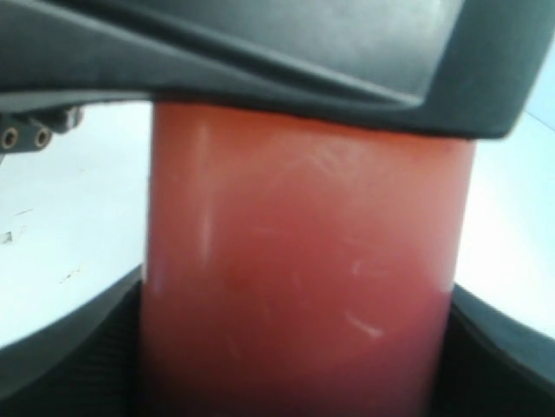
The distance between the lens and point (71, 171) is 565 mm.
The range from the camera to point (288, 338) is 75 mm.
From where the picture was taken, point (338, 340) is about 76 mm away.
